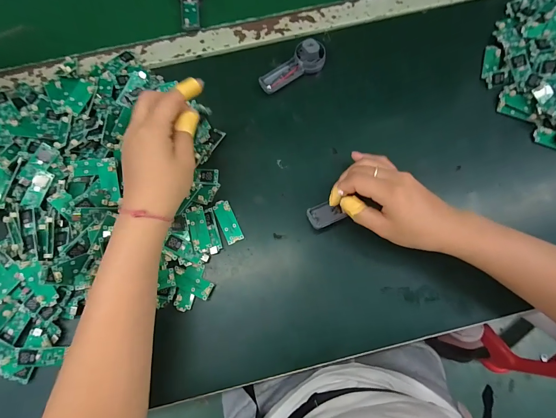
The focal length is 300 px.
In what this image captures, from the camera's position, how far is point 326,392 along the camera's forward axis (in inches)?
14.46

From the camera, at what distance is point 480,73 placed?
1.270ft

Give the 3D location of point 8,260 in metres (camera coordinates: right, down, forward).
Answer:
(-0.289, 0.055, 0.324)

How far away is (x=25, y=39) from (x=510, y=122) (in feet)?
2.148

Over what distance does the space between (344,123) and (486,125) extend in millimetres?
169

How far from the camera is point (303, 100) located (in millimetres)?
392

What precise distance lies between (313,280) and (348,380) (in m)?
0.152

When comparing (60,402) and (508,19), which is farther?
(508,19)

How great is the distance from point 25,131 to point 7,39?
0.592 ft

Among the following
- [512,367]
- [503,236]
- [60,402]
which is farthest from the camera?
[512,367]

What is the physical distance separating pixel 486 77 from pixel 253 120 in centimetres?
30.1

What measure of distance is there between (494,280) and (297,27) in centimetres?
38.8

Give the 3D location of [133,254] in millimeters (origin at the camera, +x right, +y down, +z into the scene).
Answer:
(-120, 38, 251)

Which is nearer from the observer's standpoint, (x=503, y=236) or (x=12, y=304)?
(x=503, y=236)

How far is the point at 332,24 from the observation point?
1.355 ft

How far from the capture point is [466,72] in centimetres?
39.2

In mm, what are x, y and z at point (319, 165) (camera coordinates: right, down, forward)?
(49, -52, 362)

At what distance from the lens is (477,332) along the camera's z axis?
818 mm

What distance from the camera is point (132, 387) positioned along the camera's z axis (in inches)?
10.06

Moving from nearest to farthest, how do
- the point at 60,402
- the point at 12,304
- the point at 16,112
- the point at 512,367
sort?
the point at 60,402
the point at 12,304
the point at 16,112
the point at 512,367

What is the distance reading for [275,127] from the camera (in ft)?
1.241

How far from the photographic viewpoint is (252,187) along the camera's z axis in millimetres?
356
